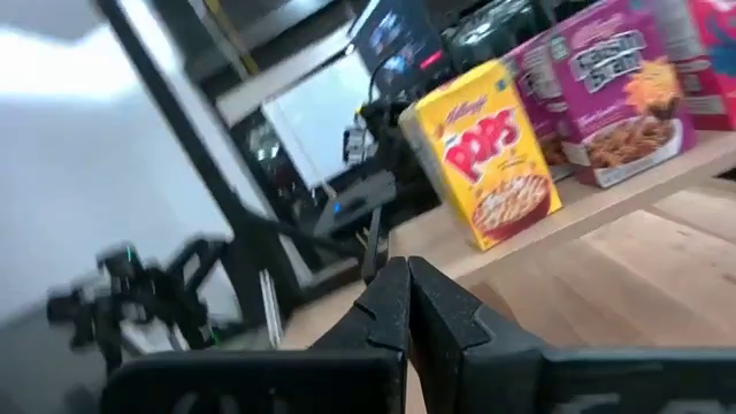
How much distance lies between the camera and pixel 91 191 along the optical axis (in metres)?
1.628

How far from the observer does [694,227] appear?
426 mm

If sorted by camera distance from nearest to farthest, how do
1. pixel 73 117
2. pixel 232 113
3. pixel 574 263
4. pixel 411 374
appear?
pixel 411 374 < pixel 574 263 < pixel 73 117 < pixel 232 113

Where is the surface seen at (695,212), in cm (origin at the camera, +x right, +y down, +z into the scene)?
(39.0, 0.6, 45.0)

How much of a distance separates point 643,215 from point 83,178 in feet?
6.524

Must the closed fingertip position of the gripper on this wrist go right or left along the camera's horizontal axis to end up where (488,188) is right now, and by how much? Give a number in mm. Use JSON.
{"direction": "right", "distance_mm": 74}

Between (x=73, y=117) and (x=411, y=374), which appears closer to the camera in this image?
(x=411, y=374)

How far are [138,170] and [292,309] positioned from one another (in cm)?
136.9

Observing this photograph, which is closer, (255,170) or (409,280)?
(409,280)

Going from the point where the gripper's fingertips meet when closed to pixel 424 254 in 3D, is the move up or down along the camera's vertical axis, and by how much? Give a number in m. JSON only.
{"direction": "down", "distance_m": 0.025}

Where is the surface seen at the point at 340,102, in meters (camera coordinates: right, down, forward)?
(-0.329, -1.001, 3.584)

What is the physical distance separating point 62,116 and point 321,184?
2.303 metres

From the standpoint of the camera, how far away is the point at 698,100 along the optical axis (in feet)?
0.905

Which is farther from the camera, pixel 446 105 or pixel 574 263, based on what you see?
pixel 574 263

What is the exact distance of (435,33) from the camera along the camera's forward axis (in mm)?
1180

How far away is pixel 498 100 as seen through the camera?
0.270 m

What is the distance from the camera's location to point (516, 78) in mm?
325

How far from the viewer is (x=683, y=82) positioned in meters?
0.280

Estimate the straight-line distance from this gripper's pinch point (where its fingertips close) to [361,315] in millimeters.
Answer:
42

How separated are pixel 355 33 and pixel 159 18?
3.053 m

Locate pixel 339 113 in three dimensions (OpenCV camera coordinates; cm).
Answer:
(-34.2, -90.6, 360.2)

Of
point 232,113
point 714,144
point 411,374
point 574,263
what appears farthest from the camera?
point 232,113

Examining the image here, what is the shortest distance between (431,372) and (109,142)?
203.8cm

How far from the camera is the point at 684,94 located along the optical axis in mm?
286

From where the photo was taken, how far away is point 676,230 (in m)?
0.436

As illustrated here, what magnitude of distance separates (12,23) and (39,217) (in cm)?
77.3

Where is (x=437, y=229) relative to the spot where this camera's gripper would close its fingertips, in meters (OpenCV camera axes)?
(0.055, 0.005, 0.282)
